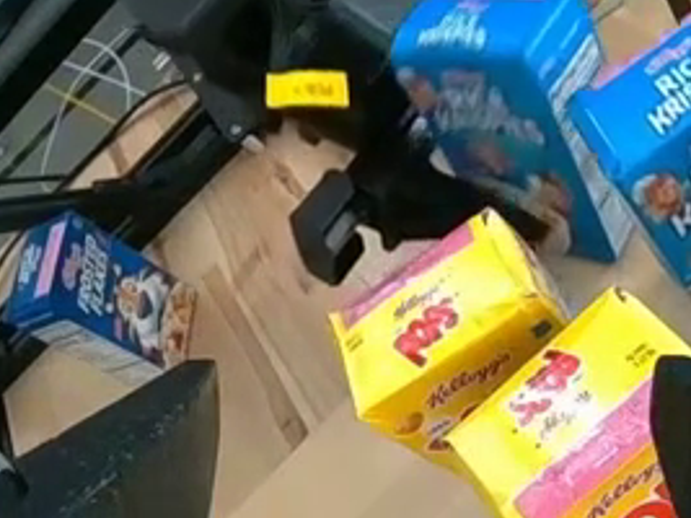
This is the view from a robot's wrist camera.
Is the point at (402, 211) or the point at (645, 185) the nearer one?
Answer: point at (645, 185)
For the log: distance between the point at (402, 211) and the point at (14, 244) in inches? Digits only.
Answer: 22.0
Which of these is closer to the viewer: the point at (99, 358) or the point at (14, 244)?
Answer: point at (99, 358)
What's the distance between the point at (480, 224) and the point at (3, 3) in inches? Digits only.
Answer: 33.5
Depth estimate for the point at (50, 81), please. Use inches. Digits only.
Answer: 38.7
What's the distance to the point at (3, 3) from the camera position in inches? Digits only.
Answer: 37.6
